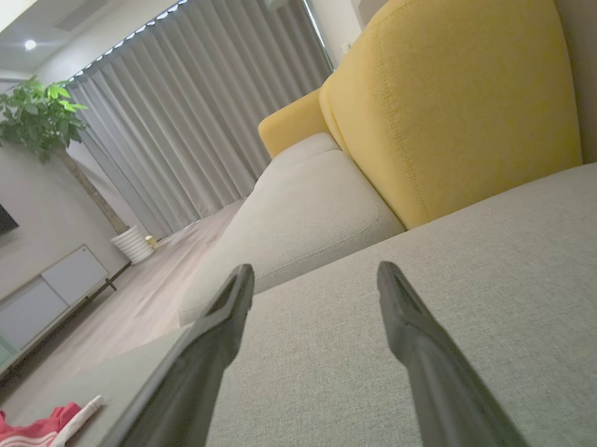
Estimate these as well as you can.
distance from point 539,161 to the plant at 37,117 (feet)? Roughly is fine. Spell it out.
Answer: twelve feet
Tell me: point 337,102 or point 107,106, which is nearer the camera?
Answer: point 337,102
